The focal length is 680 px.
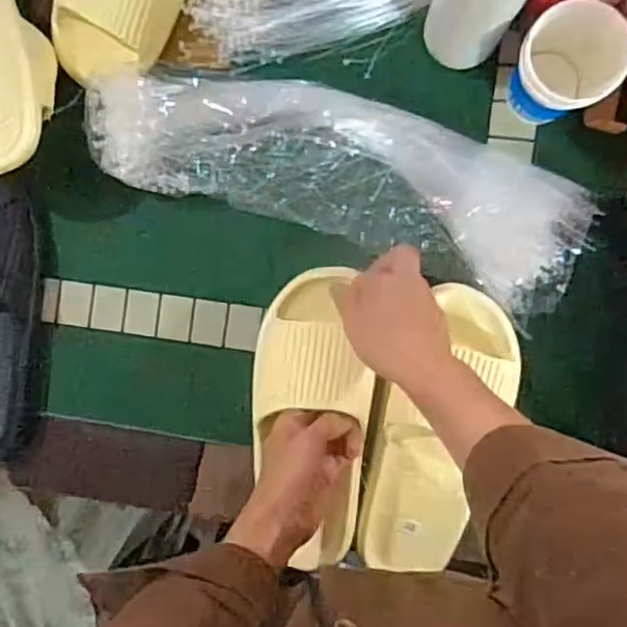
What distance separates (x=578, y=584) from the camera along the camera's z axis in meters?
0.311

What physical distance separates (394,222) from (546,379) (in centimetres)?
19.9

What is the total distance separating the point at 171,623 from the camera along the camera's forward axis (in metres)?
0.366

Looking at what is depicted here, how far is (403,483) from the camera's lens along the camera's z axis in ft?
1.948

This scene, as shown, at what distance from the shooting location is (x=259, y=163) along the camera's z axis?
58.5 centimetres

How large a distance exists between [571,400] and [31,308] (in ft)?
1.606

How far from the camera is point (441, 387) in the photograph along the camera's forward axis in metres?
0.424

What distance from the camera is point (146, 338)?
609 millimetres

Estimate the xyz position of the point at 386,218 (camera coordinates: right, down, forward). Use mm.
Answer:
(61, -82, 594)

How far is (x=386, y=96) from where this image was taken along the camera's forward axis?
23.90 inches

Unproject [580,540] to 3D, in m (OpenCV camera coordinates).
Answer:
(0.119, 0.102, 0.314)

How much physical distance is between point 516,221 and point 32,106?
1.296ft

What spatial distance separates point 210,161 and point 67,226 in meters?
0.145

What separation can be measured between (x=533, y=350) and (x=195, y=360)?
0.307m

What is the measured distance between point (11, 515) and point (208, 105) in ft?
1.531

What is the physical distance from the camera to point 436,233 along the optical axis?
1.918 feet

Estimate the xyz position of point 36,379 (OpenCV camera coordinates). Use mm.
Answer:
(-252, 59, 599)

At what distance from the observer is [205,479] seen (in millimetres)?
610
